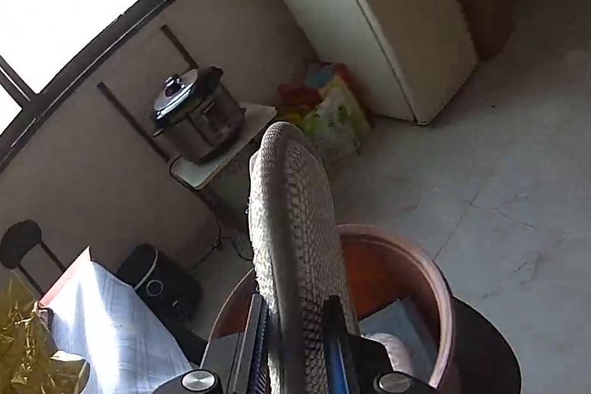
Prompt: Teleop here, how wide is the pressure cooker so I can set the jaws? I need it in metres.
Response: 0.28 meters

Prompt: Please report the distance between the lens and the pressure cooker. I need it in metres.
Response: 1.22 meters

